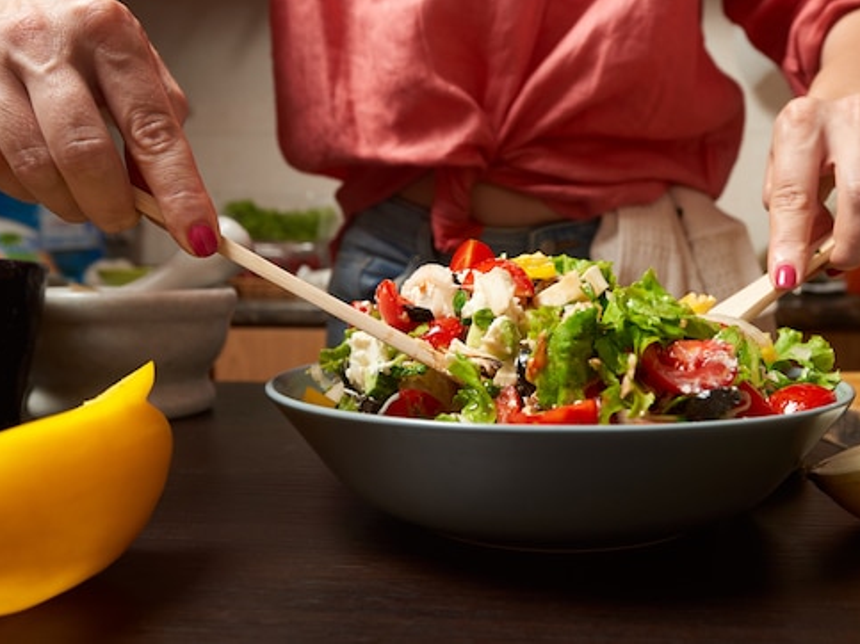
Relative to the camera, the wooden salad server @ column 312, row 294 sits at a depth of 66.3 cm.
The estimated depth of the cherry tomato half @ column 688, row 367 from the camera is 61.8 cm.
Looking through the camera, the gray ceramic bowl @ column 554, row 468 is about 56.3 cm away.
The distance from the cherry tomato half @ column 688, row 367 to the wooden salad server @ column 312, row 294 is 17.8 cm.
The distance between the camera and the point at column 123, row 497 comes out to 57.2 cm.
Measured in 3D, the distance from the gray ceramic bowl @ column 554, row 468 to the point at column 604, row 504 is 2.8 cm.
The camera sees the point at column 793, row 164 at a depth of 78.0 cm.
